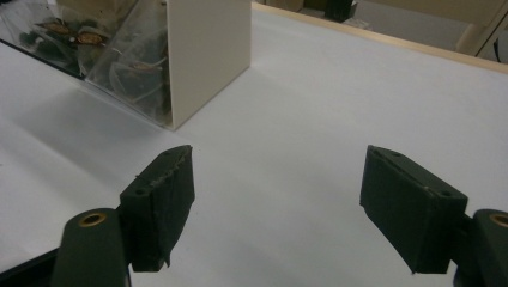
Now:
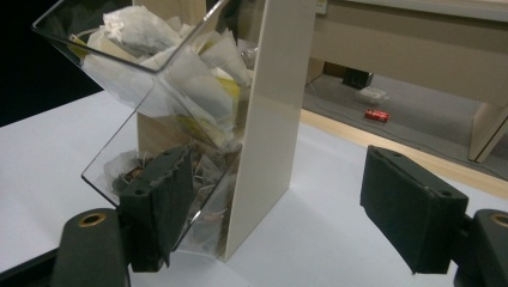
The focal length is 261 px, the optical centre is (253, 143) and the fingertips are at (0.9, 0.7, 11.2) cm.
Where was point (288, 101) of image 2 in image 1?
out of view
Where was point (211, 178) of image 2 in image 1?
[136, 31]
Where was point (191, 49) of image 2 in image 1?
out of view
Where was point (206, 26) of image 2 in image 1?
out of view
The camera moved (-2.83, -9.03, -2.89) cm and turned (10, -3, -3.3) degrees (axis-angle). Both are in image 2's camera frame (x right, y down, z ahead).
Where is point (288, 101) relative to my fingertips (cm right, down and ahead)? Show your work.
Match in image 1: out of view, so can't triangulate
Depth ≈ 22.7 cm
Right of the camera = (x - centre x) × depth / focal length = (288 - 253) × 22.7 / 261 = 3.0 cm
Down from the camera = (y - centre y) × depth / focal length = (101 - 143) × 22.7 / 261 = -3.7 cm
From the fingertips = (right, down, depth) - fingertips = (3.0, -3.7, 22.7) - (0.9, 0.7, 11.2) = (2.1, -4.4, 11.5) cm
Would closing now pinch that exact spot? no
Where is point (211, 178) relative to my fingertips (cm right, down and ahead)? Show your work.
Match in image 1: (136, 31)
Lens distortion: small
With the camera's turn undone = (136, 31) rotated by (-10, 3, 3.3) degrees = (163, 78)
Shift in y = 78 - 178 = -100 px
Pixels from centre = 78 - 143 = -65 px
Depth = (focal length × move down - pixels from centre × move ahead) / shift = (261 × (-9.03) - (-65) × (-2.89)) / (-100) = (-2356.83 - 187.85) / (-100) = -2544.68 / (-100) = 25.4 cm
Right of the camera = (x - centre x) × depth / focal length = (211 - 253) × 25.4 / 261 = -4.1 cm
Down from the camera = (y - centre y) × depth / focal length = (178 - 143) × 25.4 / 261 = 3.4 cm
From the fingertips = (right, down, depth) - fingertips = (-4.1, 3.4, 25.4) - (0.9, 0.7, 11.2) = (-5.0, 2.7, 14.2) cm
Would closing now pinch that exact spot? no
